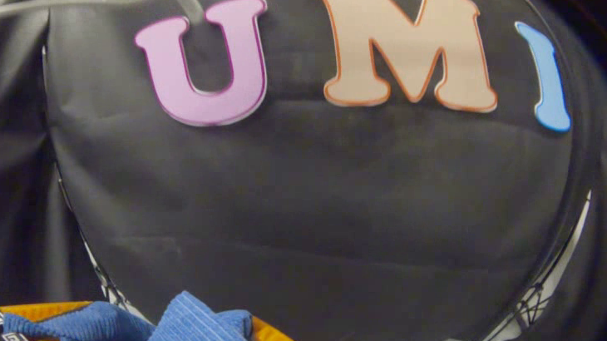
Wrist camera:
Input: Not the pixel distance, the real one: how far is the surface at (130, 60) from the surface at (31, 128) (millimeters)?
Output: roughly 362 mm
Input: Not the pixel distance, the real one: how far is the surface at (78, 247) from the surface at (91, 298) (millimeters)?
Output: roughly 230 mm
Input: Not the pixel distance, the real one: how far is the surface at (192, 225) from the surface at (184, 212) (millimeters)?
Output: roughly 40 mm
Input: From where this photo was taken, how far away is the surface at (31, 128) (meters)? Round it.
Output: roughly 0.41 m
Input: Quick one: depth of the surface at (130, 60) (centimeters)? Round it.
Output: roughly 44 cm
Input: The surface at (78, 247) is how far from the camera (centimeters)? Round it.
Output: roughly 58 cm
